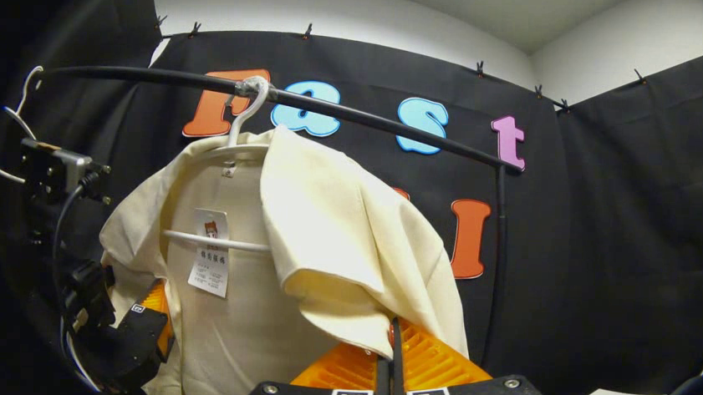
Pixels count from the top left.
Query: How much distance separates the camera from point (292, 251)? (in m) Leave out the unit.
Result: 0.130
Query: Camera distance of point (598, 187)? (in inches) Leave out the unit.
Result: 31.5
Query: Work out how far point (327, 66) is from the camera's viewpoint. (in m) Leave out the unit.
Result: 0.894
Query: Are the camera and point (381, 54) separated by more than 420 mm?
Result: Yes.
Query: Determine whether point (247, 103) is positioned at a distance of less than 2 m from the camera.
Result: Yes.
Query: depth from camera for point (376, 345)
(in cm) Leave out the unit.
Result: 10.2
